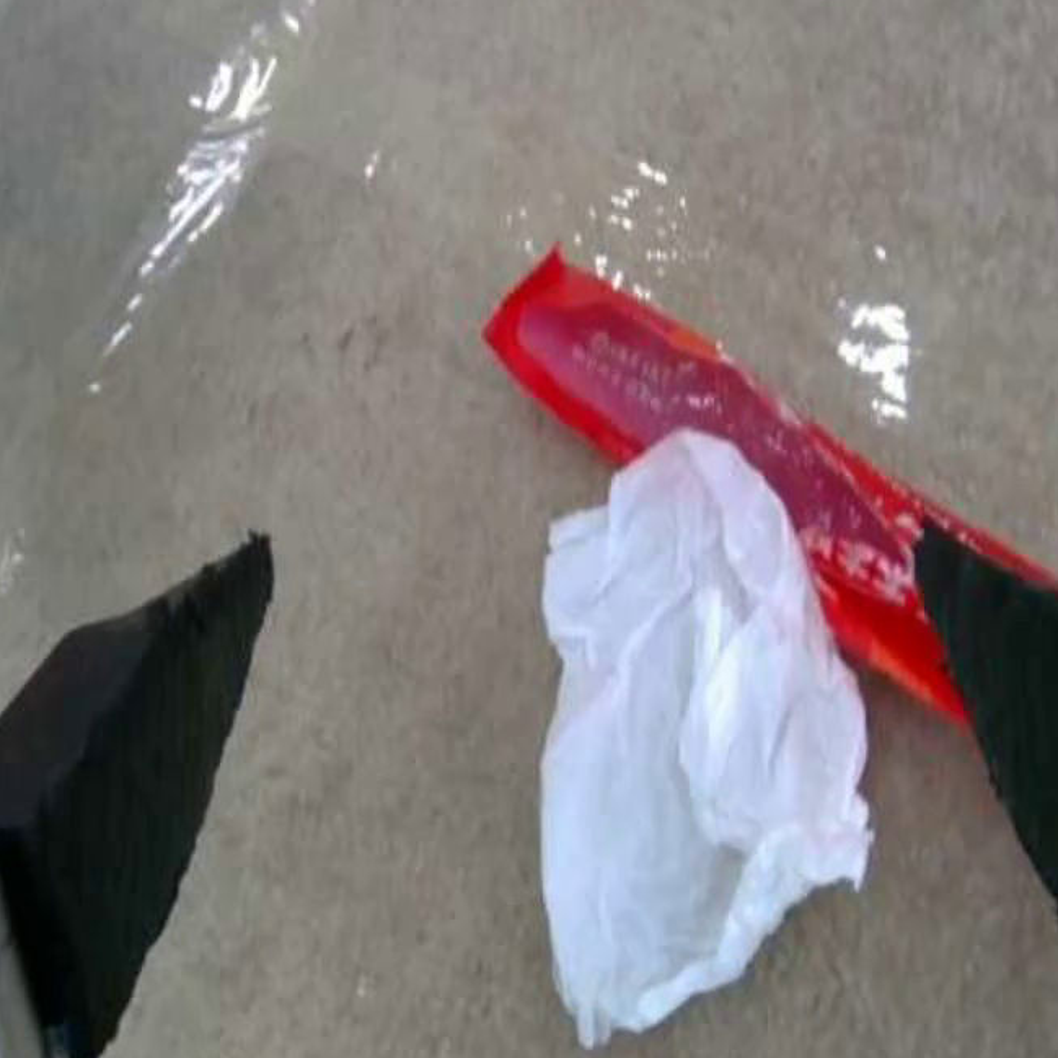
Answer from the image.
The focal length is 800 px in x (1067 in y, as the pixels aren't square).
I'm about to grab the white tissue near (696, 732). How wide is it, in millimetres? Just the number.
77
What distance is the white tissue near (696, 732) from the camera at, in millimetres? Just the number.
195
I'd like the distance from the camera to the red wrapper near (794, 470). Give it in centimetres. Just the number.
21
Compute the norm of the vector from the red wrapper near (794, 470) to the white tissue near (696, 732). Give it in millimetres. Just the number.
58
